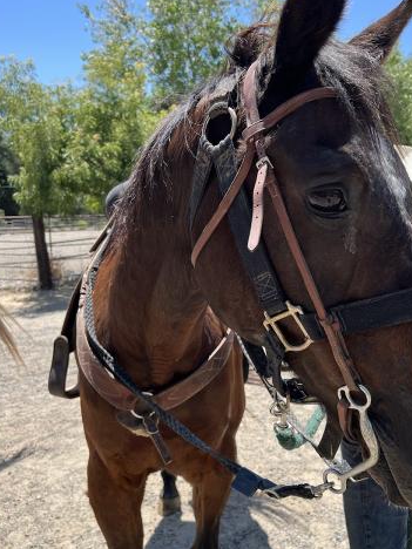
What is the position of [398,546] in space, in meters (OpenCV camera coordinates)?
(0.69, 0.98, 1.77)

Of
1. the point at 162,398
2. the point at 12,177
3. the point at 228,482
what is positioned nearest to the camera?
the point at 162,398

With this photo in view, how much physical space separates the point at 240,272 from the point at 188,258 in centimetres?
32

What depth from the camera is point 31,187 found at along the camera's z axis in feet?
37.2

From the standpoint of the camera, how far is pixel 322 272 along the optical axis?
1114 millimetres

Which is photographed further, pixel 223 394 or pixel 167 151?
pixel 223 394

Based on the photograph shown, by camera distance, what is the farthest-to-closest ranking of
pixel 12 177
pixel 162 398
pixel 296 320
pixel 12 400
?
pixel 12 177 → pixel 12 400 → pixel 162 398 → pixel 296 320

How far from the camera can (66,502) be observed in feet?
11.3

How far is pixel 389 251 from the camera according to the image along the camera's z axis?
1.07 meters

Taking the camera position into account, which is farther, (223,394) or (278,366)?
(223,394)

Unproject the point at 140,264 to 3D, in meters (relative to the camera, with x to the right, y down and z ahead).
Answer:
(-0.22, -0.03, 1.71)

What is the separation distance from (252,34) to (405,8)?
460 mm

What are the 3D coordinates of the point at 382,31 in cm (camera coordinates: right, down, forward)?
(51, -71, 152)

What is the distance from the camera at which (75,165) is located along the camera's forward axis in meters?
10.9

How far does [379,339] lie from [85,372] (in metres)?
1.23

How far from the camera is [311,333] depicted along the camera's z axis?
3.70 feet

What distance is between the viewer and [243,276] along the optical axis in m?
1.25

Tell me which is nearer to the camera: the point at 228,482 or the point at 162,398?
the point at 162,398

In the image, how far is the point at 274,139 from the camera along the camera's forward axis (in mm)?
1196

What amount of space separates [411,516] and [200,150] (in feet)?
4.95

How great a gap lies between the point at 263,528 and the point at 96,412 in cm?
174

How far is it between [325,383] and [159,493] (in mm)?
2833

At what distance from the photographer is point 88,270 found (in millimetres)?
2262
